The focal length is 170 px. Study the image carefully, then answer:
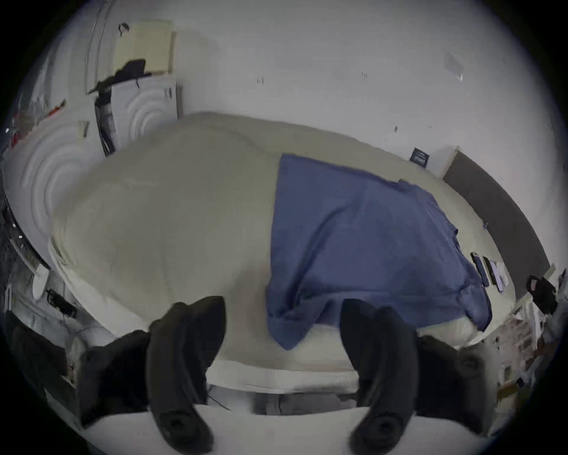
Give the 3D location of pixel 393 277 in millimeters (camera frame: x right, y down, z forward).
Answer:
(191, 86, 246)

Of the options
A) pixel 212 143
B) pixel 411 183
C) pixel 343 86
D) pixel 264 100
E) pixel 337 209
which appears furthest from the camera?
pixel 264 100

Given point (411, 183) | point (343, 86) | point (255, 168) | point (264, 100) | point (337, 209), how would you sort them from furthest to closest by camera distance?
1. point (264, 100)
2. point (343, 86)
3. point (411, 183)
4. point (255, 168)
5. point (337, 209)

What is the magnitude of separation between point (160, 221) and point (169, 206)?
1.53 inches

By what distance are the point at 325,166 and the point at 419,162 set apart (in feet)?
3.78

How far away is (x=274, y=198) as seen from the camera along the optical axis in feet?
1.09

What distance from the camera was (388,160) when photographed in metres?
0.76

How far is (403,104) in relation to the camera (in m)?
0.74

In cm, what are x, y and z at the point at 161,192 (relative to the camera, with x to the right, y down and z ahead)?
(-27.0, -7.8, 30.1)

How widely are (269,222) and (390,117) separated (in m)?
1.19

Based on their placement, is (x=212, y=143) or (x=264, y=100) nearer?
(x=212, y=143)

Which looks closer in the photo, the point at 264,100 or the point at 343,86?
the point at 343,86

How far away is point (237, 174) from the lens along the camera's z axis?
0.38 meters

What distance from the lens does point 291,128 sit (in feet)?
2.65

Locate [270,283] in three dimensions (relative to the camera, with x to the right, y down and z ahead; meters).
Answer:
(-0.019, 0.075, 0.219)

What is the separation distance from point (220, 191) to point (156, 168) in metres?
0.25

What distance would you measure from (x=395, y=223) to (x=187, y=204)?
453mm

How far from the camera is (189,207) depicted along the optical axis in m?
0.28

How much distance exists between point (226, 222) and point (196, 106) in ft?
4.12

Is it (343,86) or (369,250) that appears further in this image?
(343,86)

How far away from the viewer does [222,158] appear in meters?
0.42

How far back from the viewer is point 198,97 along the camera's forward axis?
2.878 feet

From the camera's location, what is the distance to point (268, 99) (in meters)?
0.89
